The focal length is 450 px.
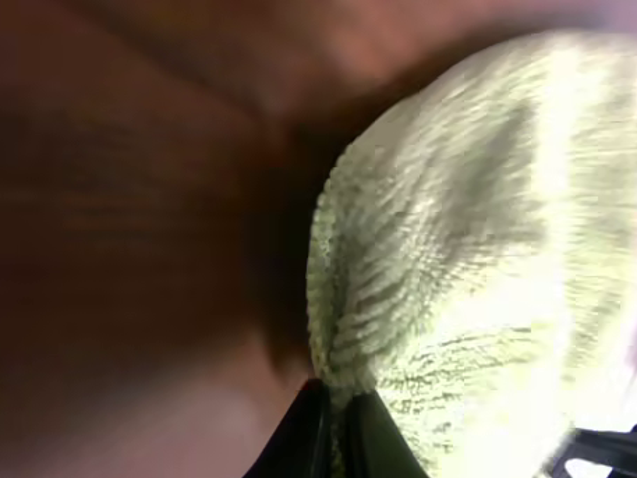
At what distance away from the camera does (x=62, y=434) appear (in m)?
0.079

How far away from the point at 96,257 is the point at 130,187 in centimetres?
1.2

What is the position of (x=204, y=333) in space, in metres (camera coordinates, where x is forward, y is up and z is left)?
(0.096, -0.020, 0.024)

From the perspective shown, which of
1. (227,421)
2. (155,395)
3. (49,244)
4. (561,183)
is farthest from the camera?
(561,183)

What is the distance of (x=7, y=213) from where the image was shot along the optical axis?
6.1 cm

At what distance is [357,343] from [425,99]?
0.072 m

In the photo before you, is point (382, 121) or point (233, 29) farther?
point (382, 121)

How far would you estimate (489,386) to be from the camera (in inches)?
5.30

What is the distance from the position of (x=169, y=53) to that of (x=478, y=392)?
120 mm

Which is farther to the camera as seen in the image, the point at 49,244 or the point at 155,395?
the point at 155,395

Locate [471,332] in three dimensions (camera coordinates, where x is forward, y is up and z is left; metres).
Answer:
(0.127, -0.027, -0.044)

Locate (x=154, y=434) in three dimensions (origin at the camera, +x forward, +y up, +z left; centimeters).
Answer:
(9.5, -4.1, 3.4)

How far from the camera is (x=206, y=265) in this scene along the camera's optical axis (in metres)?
0.090

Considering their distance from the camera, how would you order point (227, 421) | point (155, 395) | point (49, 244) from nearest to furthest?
point (49, 244)
point (155, 395)
point (227, 421)

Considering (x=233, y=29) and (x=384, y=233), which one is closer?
(x=233, y=29)

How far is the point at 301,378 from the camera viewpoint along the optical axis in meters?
0.133

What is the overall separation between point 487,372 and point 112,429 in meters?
0.101

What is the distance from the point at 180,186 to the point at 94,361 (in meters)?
0.034

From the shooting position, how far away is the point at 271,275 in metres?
0.106

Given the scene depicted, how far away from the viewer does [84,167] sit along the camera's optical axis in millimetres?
66

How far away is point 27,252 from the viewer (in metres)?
0.064

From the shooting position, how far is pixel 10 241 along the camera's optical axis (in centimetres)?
6.2
